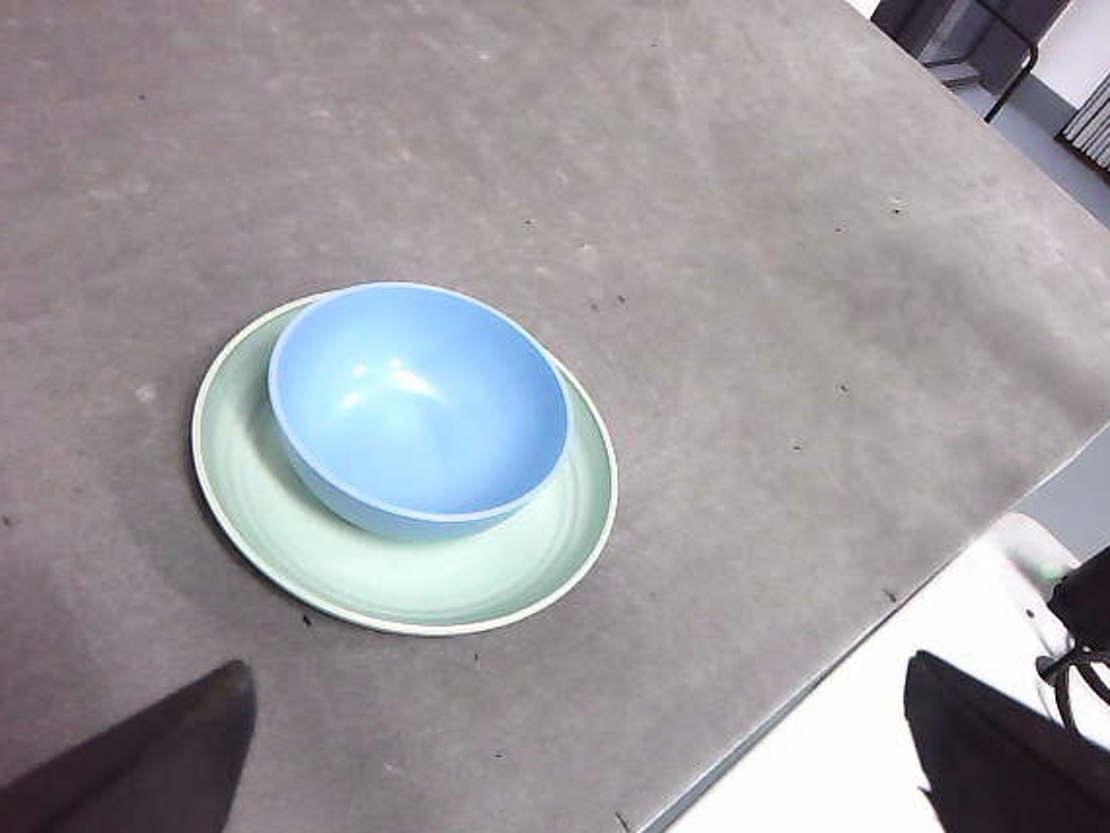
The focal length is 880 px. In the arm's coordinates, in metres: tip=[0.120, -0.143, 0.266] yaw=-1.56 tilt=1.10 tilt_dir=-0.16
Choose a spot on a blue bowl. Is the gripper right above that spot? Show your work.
Blue bowl: pixel (423, 413)
Spot straight below the gripper: below the picture
Gap right in the picture: about -0.011 m
Gap up in the picture: about 0.258 m
Picture right, in the arm's axes = (cos(yaw), sin(yaw)) = (cos(-1.56), sin(-1.56)) = (0.011, -1.000)
Picture up, in the arm's axes = (-sin(yaw), cos(yaw)) = (1.000, 0.011)
Move = gap right * picture right + gap up * picture up = -0.011 * (0.011, -1.000) + 0.258 * (1.000, 0.011) = (0.258, 0.014) m
Target = tip + move = (0.120, -0.143) + (0.258, 0.014) = (0.378, -0.129) m
Length of the move = sqrt(0.258^2 + 0.014^2) = 0.258 m
Lined up (within 0.02 m)? 0.258 >= 0.02, so no
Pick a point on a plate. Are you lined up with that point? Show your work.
Plate: pixel (480, 582)
Spot straight below the gripper: below the picture
Gap right in the picture: about 0.027 m
Gap up in the picture: about 0.170 m
Picture right, in the arm's axes = (cos(yaw), sin(yaw)) = (cos(-1.56), sin(-1.56)) = (0.011, -1.000)
Picture up, in the arm's axes = (-sin(yaw), cos(yaw)) = (1.000, 0.011)
Move = gap right * picture right + gap up * picture up = 0.027 * (0.011, -1.000) + 0.170 * (1.000, 0.011) = (0.170, -0.025) m
Target = tip + move = (0.120, -0.143) + (0.170, -0.025) = (0.290, -0.168) m
Length of the move = sqrt(0.170^2 + (-0.025)^2) = 0.172 m
Lined up (within 0.02 m)? 0.172 >= 0.02, so no
